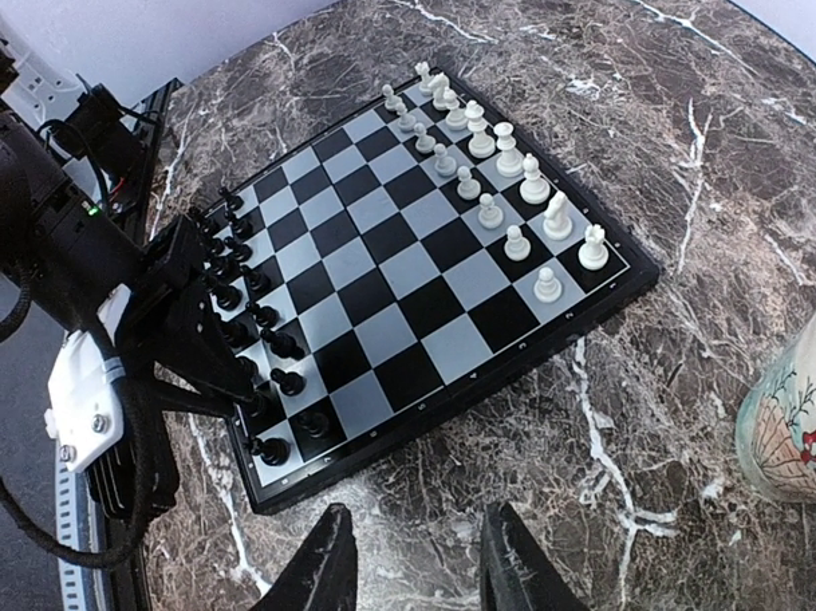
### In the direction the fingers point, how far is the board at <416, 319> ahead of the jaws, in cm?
About 18.0 cm.

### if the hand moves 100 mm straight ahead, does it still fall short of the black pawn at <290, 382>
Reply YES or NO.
YES.

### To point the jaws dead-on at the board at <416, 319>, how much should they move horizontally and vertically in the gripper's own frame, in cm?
Left 0.1 cm / down 4.8 cm.

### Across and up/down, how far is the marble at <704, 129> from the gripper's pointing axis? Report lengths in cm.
Right 22.3 cm / up 7.3 cm.

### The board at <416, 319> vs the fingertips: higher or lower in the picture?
Higher.

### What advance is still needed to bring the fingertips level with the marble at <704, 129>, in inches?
About 10.2 in.

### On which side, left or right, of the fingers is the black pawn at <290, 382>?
Left.

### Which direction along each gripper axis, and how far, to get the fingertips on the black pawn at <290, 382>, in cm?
Left 7.9 cm / down 8.2 cm / forward 16.0 cm.

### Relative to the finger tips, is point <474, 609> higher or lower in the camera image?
Lower.

